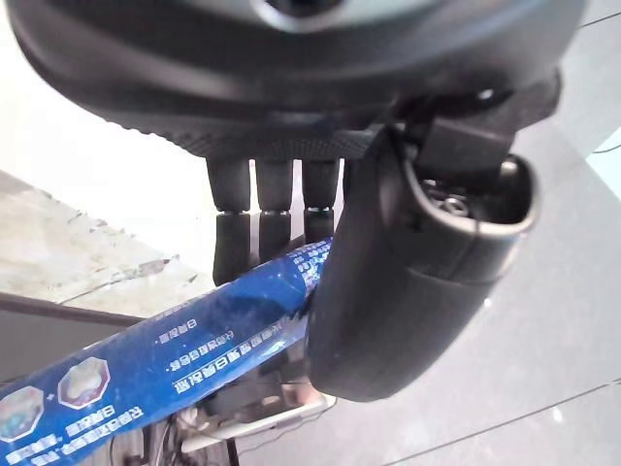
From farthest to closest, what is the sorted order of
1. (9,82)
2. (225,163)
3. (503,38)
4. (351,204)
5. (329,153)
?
(9,82) > (225,163) > (329,153) > (351,204) > (503,38)

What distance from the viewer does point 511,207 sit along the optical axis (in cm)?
5.3

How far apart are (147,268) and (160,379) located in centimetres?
26.6

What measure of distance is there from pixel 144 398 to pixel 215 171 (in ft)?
0.300

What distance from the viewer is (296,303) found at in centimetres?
12.4

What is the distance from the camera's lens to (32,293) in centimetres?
28.1

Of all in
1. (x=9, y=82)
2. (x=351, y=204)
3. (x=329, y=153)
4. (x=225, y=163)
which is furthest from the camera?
(x=9, y=82)

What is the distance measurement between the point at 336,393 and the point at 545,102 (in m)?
0.084

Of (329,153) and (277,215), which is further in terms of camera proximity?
(277,215)

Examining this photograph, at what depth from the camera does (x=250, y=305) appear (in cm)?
12.0

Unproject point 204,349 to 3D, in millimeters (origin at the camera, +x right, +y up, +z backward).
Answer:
(-39, -39, -107)

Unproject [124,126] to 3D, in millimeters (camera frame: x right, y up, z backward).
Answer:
(-37, 23, -58)

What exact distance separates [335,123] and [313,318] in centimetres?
5.2

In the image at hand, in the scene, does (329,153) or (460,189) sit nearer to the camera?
(460,189)

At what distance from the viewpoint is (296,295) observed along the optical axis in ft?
0.413

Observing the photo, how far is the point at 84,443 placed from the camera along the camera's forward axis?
0.315 feet

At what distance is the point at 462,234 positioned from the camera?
1.88 inches

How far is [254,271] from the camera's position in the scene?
13.4cm

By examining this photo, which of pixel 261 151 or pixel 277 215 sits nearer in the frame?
pixel 261 151

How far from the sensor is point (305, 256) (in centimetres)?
13.7

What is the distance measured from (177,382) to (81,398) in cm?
3.1

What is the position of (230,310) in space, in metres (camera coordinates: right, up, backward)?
(-0.032, -0.027, -0.117)
